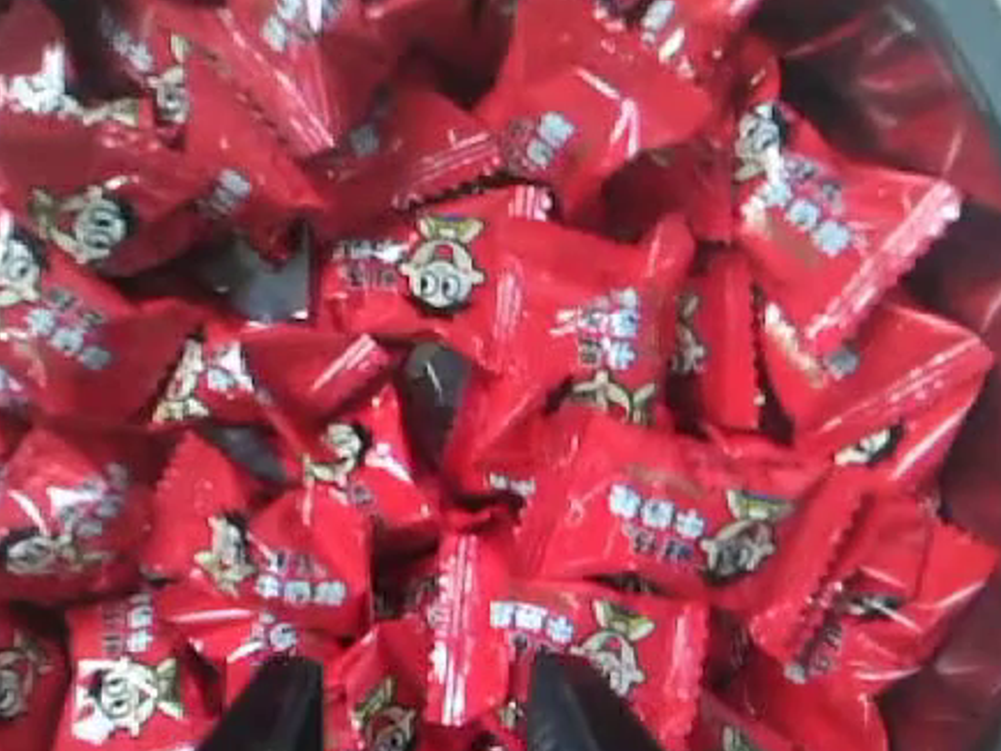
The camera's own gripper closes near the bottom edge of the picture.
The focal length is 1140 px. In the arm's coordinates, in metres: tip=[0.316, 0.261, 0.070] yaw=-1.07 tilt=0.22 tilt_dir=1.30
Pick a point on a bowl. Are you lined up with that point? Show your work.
Bowl: at (905, 58)
Going straight down, the gripper lands at: (482, 555)
Offset right in the image: about 0.056 m
Offset up in the image: about 0.075 m
Image right, in the arm's axes = (cos(yaw), sin(yaw)) = (cos(-1.07), sin(-1.07)) = (0.480, -0.877)
Image up, in the arm's axes = (-sin(yaw), cos(yaw)) = (0.877, 0.480)
Move = offset right * image right + offset up * image up = 0.056 * (0.480, -0.877) + 0.075 * (0.877, 0.480) = (0.093, -0.013) m
Target = tip + move = (0.316, 0.261) + (0.093, -0.013) = (0.409, 0.248) m
Length of the move = sqrt(0.093^2 + (-0.013)^2) = 0.094 m
Lined up (within 0.02 m)? 0.094 >= 0.02, so no
